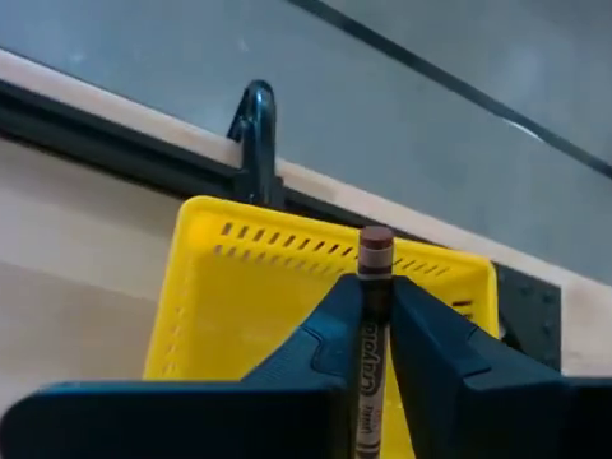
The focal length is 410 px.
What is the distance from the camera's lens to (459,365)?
0.06m

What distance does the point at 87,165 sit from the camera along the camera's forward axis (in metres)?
0.21

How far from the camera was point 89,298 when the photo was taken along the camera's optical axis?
197 millimetres

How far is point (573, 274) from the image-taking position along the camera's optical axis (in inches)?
11.69

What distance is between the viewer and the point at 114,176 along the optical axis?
0.21 m

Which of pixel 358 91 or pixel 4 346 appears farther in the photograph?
pixel 358 91

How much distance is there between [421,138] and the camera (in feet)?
4.53

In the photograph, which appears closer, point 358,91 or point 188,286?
point 188,286

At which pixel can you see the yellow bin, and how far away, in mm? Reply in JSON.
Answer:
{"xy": [270, 293], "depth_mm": 220}

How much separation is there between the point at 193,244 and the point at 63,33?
995mm

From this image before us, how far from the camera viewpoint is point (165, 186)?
0.705 ft

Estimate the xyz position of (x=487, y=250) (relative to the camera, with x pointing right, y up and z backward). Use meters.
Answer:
(0.120, -0.014, -0.265)

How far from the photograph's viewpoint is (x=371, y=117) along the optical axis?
1.34 meters

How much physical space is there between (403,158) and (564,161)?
30.65 inches

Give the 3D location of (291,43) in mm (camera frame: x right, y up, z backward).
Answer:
(-43, 584, -1318)

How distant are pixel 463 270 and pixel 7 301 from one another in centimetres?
20.8

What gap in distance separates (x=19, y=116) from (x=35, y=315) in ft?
0.29

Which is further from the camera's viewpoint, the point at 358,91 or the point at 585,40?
the point at 585,40
